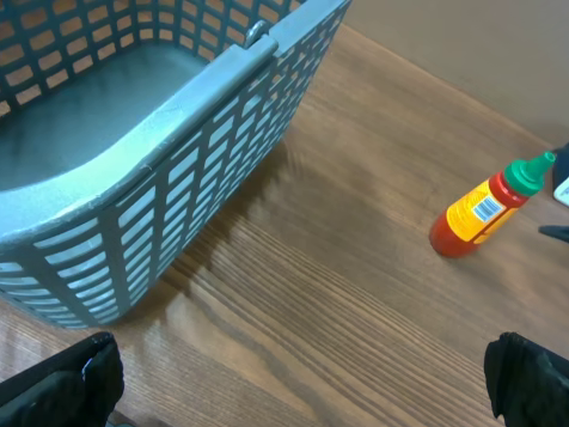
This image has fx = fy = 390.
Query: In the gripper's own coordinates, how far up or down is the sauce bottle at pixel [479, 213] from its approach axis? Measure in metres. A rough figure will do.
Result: down by 0.12
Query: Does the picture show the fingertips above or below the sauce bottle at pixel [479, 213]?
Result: Below
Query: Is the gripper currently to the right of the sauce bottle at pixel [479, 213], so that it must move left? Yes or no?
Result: No
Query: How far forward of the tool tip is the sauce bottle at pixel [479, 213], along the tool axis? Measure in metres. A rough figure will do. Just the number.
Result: 0.33
